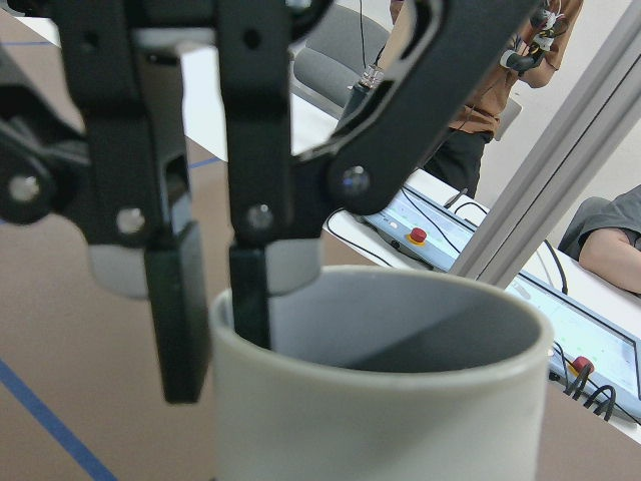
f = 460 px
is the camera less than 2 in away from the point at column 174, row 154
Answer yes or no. No.
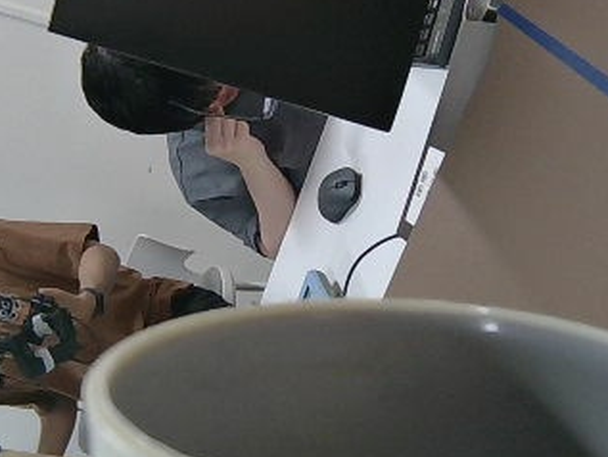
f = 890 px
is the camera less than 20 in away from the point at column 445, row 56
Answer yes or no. No.
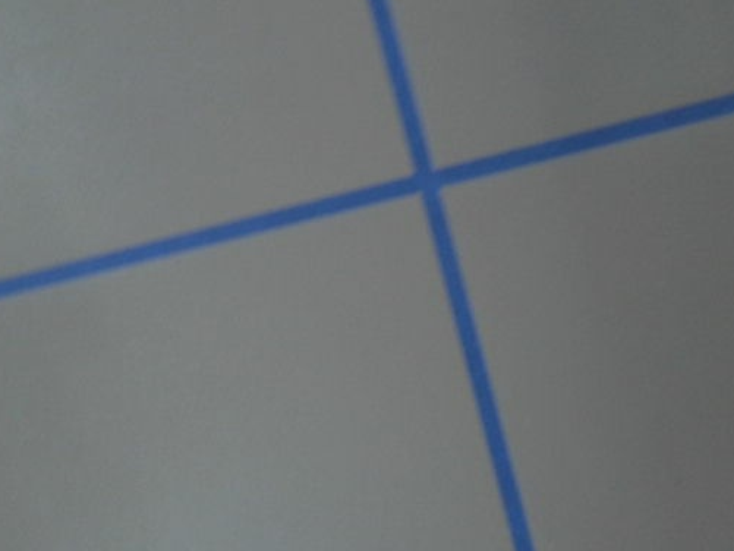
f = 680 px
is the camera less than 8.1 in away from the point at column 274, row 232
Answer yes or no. No.
